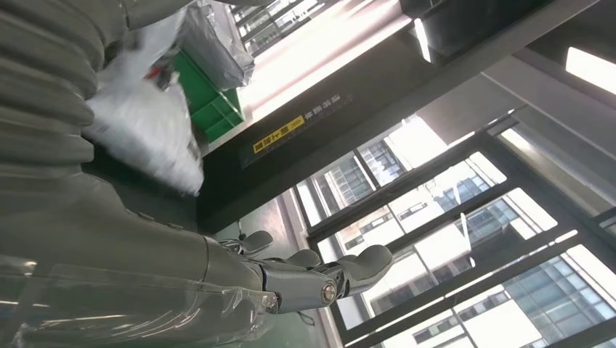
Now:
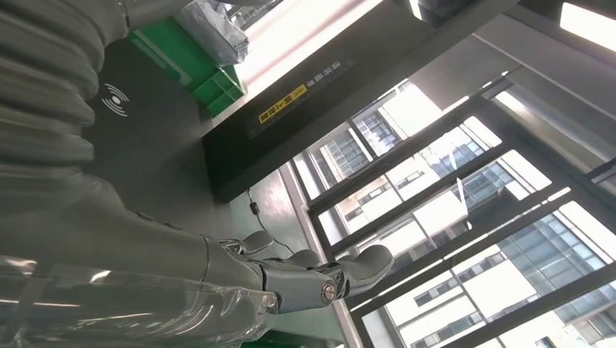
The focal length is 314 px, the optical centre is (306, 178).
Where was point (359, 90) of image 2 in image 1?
[358, 125]
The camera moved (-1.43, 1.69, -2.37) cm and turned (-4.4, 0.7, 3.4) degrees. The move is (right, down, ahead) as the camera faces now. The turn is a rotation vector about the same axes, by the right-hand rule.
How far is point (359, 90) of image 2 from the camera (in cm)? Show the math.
Match in image 1: (358, 125)
Lens distortion: small
With the camera's turn undone = (358, 125) rotated by (4.4, -0.7, -3.4) degrees = (351, 97)
Parallax in x = 351 - 359 = -8 px, too small to triangulate
Depth by eye: about 44.1 cm
